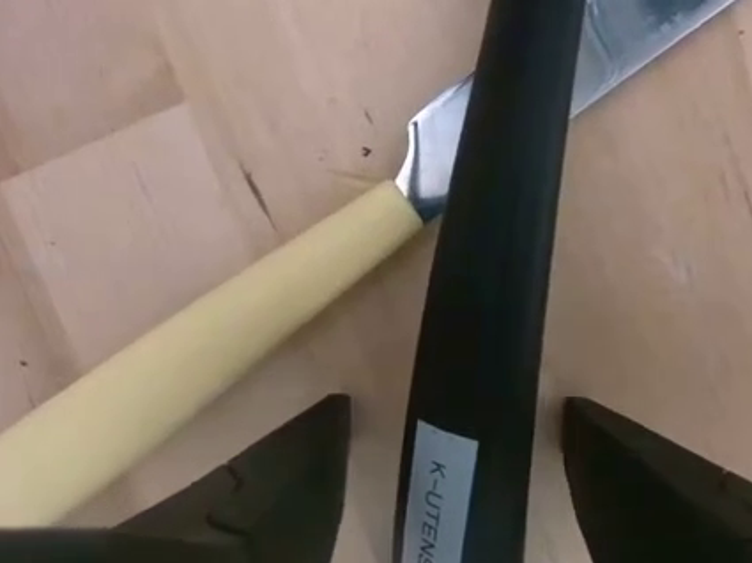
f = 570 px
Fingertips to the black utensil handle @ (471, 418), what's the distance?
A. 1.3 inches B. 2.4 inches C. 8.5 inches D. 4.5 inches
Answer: A
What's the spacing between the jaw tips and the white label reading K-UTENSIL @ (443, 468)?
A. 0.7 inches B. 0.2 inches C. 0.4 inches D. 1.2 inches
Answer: D
